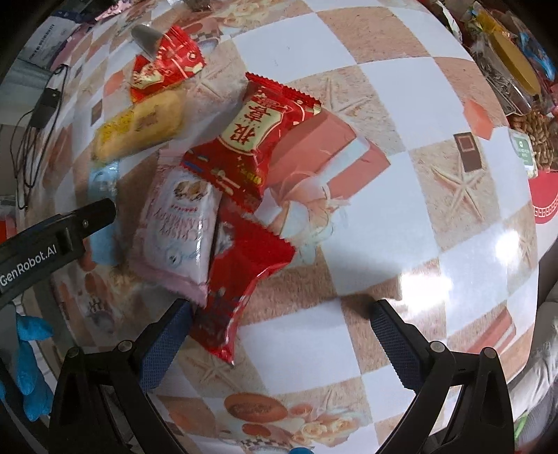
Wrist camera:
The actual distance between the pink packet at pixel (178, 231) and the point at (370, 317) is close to 117 mm.
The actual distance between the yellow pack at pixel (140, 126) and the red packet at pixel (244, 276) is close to 117 mm.
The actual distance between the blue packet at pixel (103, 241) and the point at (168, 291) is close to 67 mm.
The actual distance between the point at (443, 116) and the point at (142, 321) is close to 266 mm.
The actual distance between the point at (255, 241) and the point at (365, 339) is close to 90 mm.
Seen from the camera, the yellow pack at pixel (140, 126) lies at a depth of 104 mm.
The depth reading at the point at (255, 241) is 101 mm.
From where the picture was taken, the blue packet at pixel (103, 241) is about 122 mm away.
